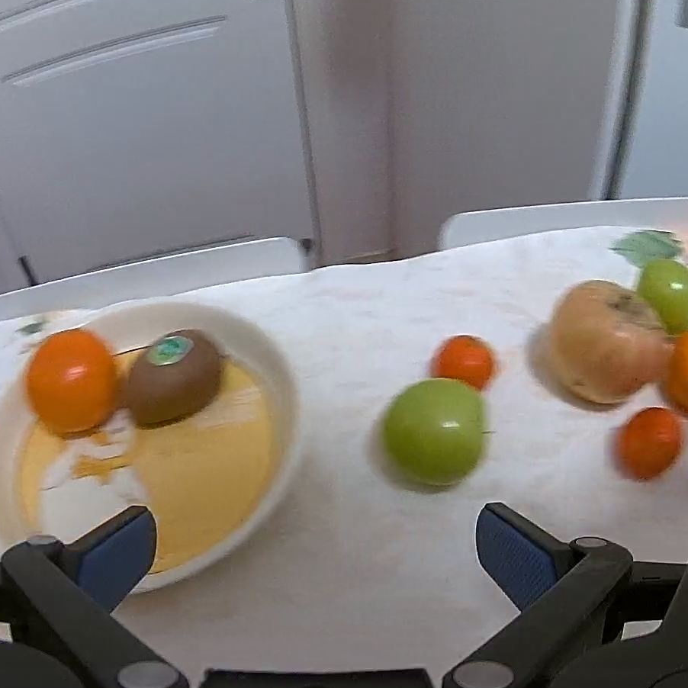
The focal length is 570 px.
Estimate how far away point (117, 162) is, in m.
1.160
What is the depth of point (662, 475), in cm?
27.6
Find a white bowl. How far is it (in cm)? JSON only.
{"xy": [130, 326], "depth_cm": 36.1}
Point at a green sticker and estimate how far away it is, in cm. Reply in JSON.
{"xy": [168, 350], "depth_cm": 31.3}
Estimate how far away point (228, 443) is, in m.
0.314
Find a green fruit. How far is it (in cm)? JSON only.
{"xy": [435, 422], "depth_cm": 26.6}
